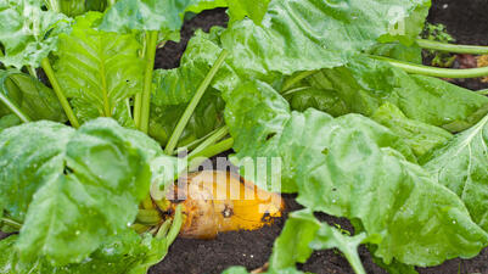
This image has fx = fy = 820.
Relative to the camera, the yellow beet root sits at a depth of 93.0 centimetres.
The estimated depth of the green petiole at pixel column 194, row 104 from the camera is 94.7 centimetres.
